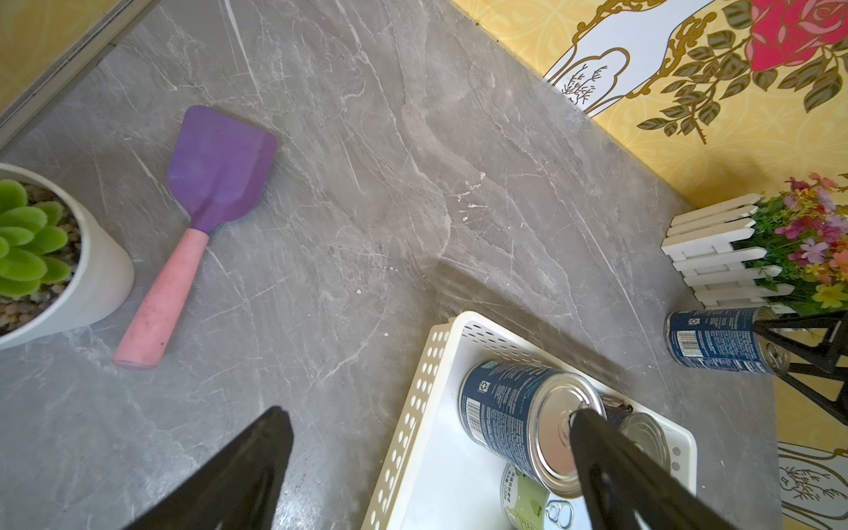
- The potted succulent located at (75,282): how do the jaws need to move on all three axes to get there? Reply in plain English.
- It needs 0.185 meters left, 0.006 meters up and 0.071 meters forward.
